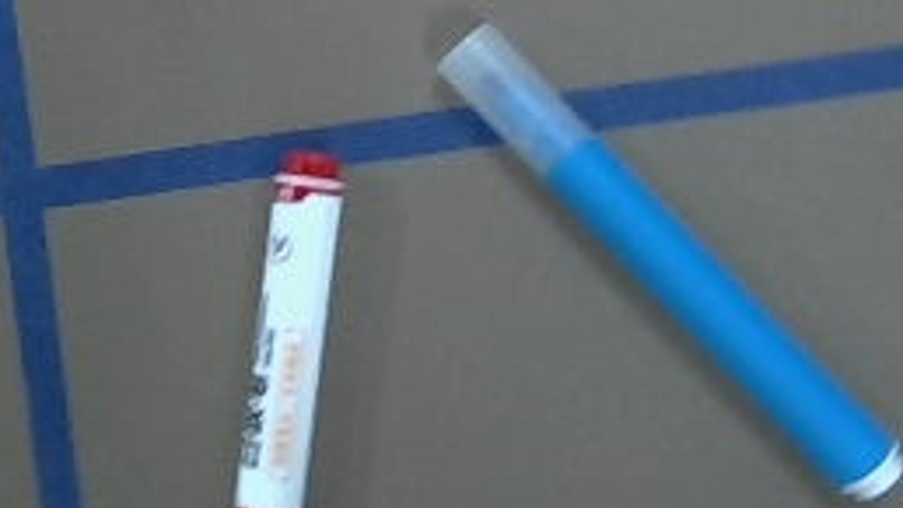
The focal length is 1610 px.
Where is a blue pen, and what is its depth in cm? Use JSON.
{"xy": [484, 68], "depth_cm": 35.9}
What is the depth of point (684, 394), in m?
0.358
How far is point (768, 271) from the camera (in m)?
0.358
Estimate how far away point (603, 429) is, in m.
0.360
